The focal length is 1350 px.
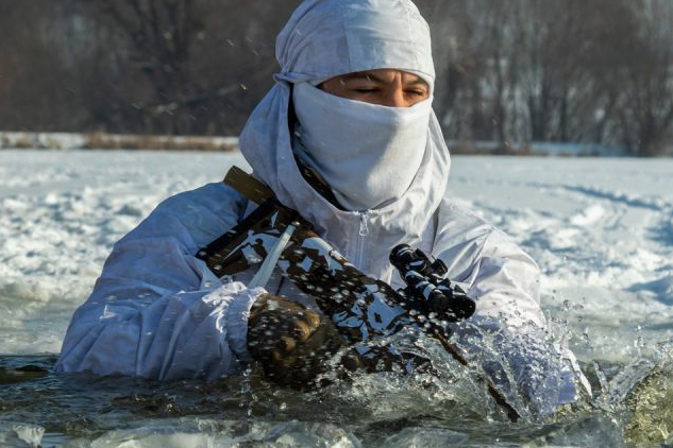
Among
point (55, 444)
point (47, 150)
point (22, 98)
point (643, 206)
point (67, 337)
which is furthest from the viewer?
point (22, 98)

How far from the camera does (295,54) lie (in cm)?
340

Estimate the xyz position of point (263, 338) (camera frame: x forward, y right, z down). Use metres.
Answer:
(3.00, -0.16, 0.25)

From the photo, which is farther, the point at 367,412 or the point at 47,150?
the point at 47,150

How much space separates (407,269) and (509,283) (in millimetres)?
449

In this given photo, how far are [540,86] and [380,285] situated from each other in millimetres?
41359

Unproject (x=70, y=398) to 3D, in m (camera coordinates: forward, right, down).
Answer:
(3.21, -0.63, 0.41)

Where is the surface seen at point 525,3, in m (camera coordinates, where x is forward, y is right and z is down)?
(42.21, 5.90, -6.87)

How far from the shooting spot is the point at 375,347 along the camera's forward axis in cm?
309

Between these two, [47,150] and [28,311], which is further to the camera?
[47,150]

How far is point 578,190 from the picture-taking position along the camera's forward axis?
12509 mm

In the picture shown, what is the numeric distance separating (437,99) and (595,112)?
8191 millimetres

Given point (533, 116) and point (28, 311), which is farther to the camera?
point (533, 116)

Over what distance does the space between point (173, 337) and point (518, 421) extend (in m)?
0.81

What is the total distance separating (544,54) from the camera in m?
43.0

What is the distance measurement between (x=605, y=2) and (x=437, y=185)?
39945 millimetres

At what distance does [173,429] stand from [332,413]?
54cm

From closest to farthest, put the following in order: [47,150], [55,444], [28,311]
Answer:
1. [55,444]
2. [28,311]
3. [47,150]

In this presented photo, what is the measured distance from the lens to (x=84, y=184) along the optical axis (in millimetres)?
11906

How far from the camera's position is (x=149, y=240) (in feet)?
11.1

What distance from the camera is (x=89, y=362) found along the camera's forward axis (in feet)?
10.9

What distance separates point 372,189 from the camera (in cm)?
330

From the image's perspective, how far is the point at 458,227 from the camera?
349 cm
